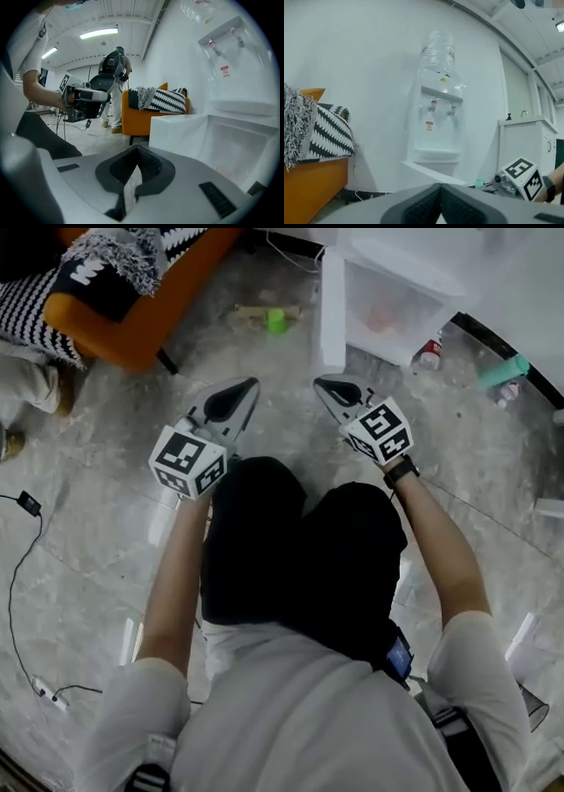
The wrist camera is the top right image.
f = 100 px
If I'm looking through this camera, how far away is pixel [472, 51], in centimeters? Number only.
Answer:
119.6
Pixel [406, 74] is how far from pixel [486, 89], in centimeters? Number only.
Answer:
87.2
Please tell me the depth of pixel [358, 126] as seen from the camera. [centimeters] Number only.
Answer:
68.5
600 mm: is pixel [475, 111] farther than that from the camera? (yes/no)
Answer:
yes
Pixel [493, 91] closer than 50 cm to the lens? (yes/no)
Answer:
no
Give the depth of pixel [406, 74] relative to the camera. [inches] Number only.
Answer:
34.4
